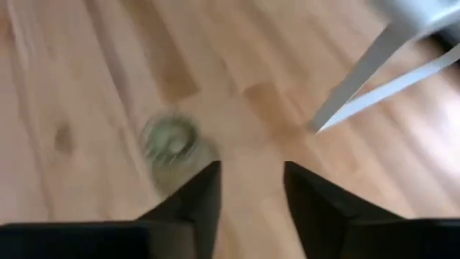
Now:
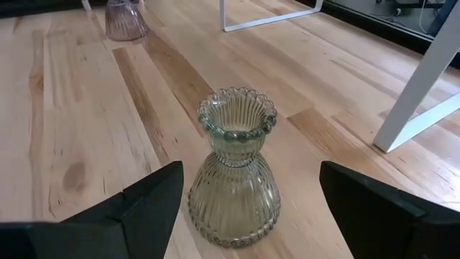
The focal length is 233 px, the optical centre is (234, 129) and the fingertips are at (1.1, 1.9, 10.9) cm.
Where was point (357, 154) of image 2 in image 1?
[294, 130]
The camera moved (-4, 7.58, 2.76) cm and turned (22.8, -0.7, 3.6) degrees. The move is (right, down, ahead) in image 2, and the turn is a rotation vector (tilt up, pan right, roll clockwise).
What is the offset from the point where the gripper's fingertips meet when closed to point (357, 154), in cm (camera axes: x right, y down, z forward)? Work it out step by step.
In image 1: (294, 130)
Lens distortion: small
Corrected for the turn = (294, 130) rotated by (-22.8, 0.7, -3.6) degrees = (305, 224)
Disparity in y = 224 − 154 = 70 px
Pixels from centre = 224 − 129 = 95 px
Depth = (focal length × move down − pixels from centre × move ahead) ÷ disparity = (233 × 7.58 − 95 × 2.76) ÷ 70 = (1766.14 − 262.2) ÷ 70 = 1503.94 ÷ 70 = 21.5 cm
Right of the camera = (x − centre x) × depth ÷ focal length = (357 − 234) × 21.5 ÷ 233 = 11.3 cm
Down from the camera = (y − centre y) × depth ÷ focal length = (154 − 129) × 21.5 ÷ 233 = 2.3 cm
Offset = (right, down, depth) − fingertips = (11.3, 2.3, 21.5) − (1.1, 1.9, 10.9) = (10.2, 0.4, 10.6) cm
Between the fingers? no
